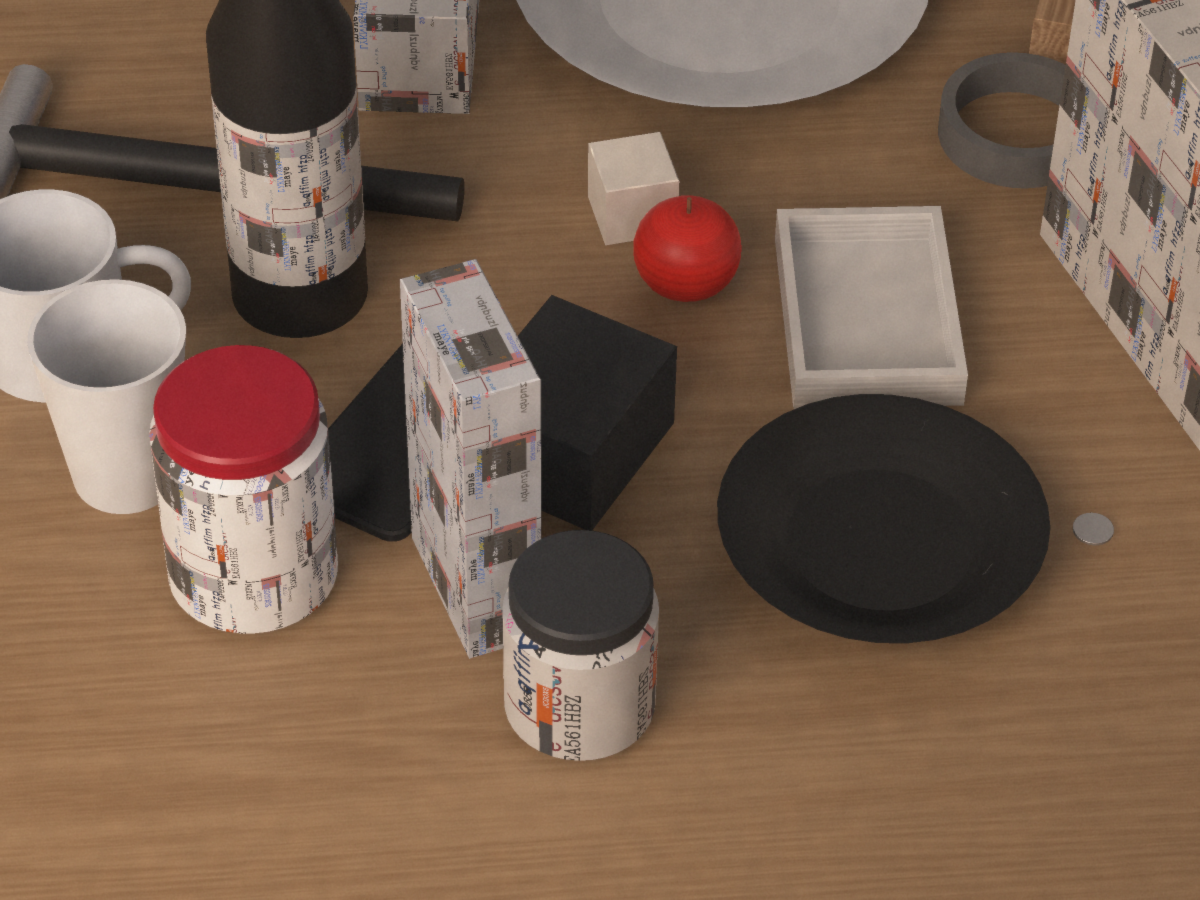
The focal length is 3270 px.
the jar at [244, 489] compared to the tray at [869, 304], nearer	The jar
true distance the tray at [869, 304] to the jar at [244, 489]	0.4 m
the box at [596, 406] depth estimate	1.7 m
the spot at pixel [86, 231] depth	1.8 m
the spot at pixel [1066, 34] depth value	1.9 m
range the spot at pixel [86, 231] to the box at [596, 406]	0.3 m
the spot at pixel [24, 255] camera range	1.8 m
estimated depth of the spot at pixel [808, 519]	1.7 m
